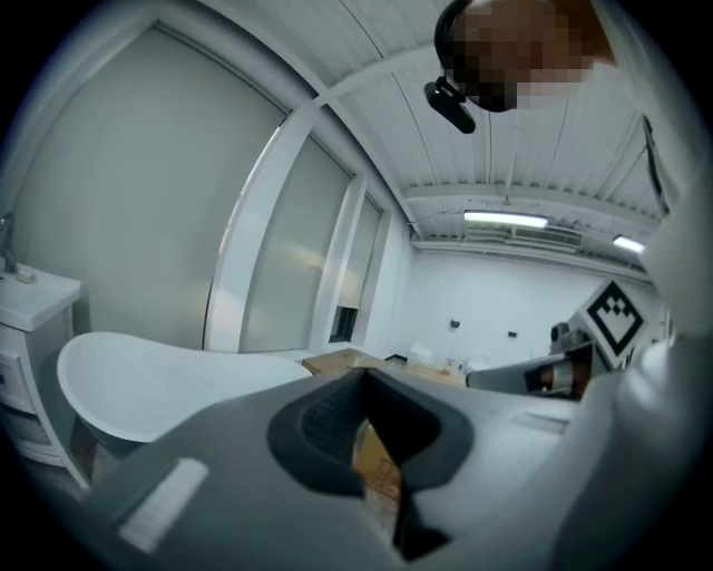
As seen in the photo, which lies farther from the camera: point x=256, y=263 or point x=408, y=318?
Options: point x=256, y=263 | point x=408, y=318
Answer: point x=408, y=318
As seen in the photo, which lies farther from the camera: point x=315, y=245 or point x=507, y=300?
Options: point x=315, y=245 | point x=507, y=300
Answer: point x=507, y=300
As seen in the photo, which lies farther from the camera: point x=364, y=257 or point x=432, y=352?
Options: point x=432, y=352 | point x=364, y=257
Answer: point x=432, y=352
Estimate, in the real 3D scene, the distance from point x=256, y=263 to point x=507, y=300.
Options: 2.42 meters | 4.34 meters
Answer: 4.34 meters
At what distance from the camera does point x=476, y=282 appear?
Options: 4.95 meters | 3.28 meters
Answer: 3.28 meters
Find the distance between point x=476, y=282 and point x=364, y=257.
Options: 2.62 meters | 3.87 meters | 1.77 meters
Answer: 2.62 meters
How much is the distance from point x=315, y=245 to point x=408, y=318?
Options: 6.24 meters | 1.35 meters | 2.90 meters
Answer: 2.90 meters
